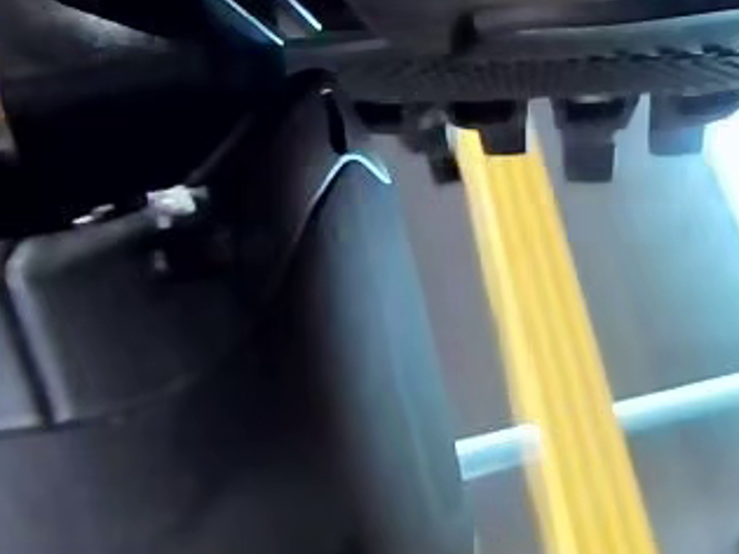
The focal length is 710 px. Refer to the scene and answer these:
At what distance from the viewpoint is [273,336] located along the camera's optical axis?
6.1cm

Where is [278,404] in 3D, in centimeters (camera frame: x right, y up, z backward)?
(-0.7, -1.1, -6.3)

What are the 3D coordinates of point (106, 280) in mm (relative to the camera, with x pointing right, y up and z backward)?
(-19, 0, -55)

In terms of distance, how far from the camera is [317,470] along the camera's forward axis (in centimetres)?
6.6

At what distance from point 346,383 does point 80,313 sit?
0.080ft

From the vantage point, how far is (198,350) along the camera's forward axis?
5.8 cm

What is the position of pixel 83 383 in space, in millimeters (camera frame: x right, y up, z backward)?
(-21, -8, -57)

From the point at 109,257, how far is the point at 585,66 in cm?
4.7

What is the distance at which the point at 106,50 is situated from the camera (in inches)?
2.51

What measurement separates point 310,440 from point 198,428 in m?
0.01

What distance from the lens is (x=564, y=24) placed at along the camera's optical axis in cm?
5.9

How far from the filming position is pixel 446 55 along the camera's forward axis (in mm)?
69

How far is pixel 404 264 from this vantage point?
0.275 feet

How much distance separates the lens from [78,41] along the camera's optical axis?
0.06 meters

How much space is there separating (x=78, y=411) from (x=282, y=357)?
0.60 inches

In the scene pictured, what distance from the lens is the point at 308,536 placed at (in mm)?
67

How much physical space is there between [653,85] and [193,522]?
61 millimetres

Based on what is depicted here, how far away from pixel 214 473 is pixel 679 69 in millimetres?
58
